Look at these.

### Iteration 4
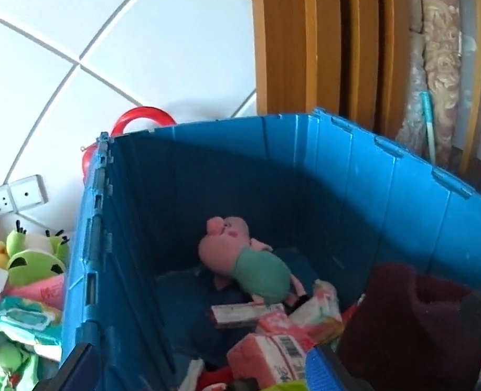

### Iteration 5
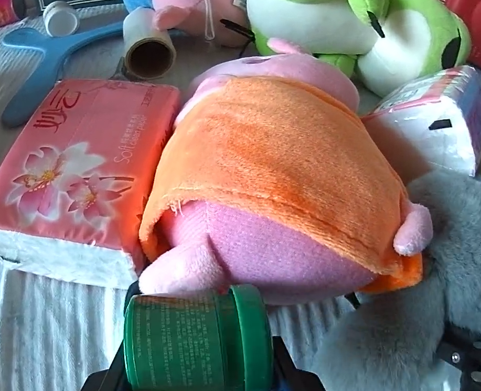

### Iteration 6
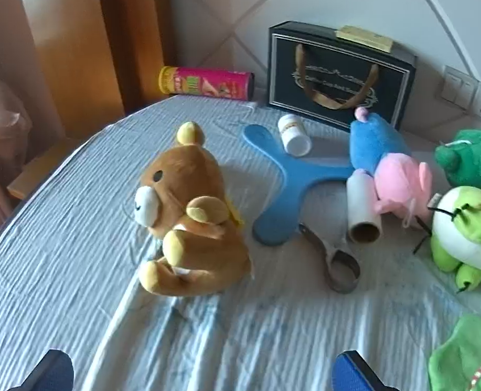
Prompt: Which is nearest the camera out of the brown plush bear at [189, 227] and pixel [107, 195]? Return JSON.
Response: {"answer": "brown plush bear at [189, 227]"}

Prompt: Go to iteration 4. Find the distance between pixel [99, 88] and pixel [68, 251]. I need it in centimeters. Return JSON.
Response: {"answer_cm": 40.4}

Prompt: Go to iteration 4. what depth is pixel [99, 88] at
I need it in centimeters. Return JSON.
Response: {"answer_cm": 71.8}

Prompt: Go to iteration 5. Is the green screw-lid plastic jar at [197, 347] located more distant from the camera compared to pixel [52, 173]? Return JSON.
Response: {"answer": false}

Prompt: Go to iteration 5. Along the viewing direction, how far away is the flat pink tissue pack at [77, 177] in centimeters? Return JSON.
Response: {"answer_cm": 13.4}

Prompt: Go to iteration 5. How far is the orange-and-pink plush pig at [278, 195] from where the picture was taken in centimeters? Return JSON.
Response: {"answer_cm": 9.3}

